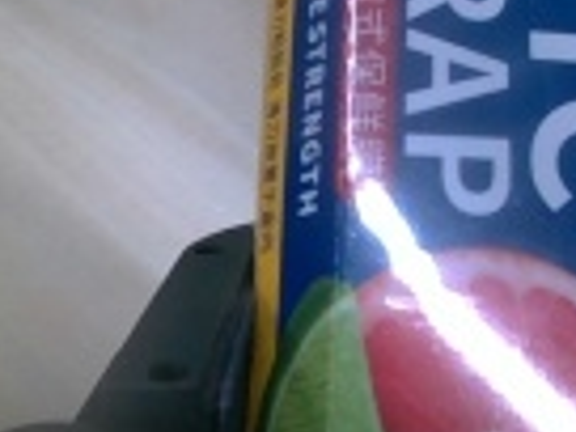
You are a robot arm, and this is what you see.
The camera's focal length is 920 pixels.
Q1. what depth is the surface at (501, 196) at
In meters, please. Roughly is fine.
A1. 0.07

Q2. Is it the case that the surface at (247, 175) is closer to the camera than the food wrap box at (523, 260)? Reply YES or NO.
A2. NO

Q3. Tell me the distance from the viewpoint to the surface at (561, 2). In meters, please. Roughly is fine.
A3. 0.07

